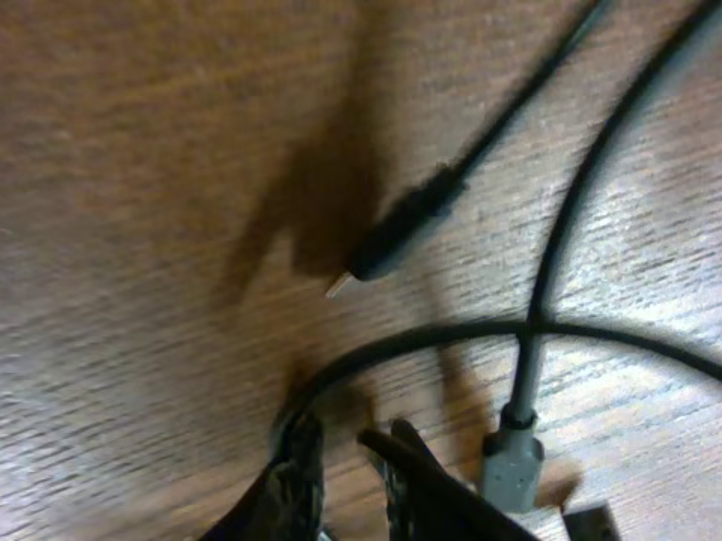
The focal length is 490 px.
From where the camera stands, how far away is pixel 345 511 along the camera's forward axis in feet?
0.352

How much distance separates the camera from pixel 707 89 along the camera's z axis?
8.9 centimetres

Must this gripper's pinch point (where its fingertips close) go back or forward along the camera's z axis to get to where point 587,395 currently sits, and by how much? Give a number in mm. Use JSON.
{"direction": "forward", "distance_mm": 18}

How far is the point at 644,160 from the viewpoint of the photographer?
0.300ft

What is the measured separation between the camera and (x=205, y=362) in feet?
0.278

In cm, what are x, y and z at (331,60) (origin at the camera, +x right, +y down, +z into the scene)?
(-0.4, -3.1, 7.1)

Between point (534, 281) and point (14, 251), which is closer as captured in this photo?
point (14, 251)

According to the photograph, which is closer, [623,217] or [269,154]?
[269,154]

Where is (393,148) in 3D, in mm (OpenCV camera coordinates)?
(5, -20, 79)

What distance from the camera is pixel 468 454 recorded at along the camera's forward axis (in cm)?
11.0

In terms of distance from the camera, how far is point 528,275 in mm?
95

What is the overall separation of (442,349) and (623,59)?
61 millimetres

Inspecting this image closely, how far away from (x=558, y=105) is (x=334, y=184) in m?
0.041

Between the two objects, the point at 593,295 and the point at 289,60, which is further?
the point at 593,295

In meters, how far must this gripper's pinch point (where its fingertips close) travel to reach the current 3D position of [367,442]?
0.005

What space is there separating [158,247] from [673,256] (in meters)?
0.101

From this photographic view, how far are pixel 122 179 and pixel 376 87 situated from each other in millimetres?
40

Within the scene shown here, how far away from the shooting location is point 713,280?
4.28 inches

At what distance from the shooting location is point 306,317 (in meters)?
0.086

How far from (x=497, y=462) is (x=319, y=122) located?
82mm

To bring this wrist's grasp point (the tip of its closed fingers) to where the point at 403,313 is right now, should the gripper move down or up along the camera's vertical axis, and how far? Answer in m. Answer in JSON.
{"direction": "up", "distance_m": 0.026}

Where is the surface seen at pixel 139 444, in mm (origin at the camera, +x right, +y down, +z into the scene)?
(-40, 31, 88)

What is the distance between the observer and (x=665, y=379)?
0.386 ft

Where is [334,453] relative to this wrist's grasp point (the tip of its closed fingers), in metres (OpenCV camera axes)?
(-0.005, 0.004, 0.005)

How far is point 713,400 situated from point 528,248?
79 millimetres
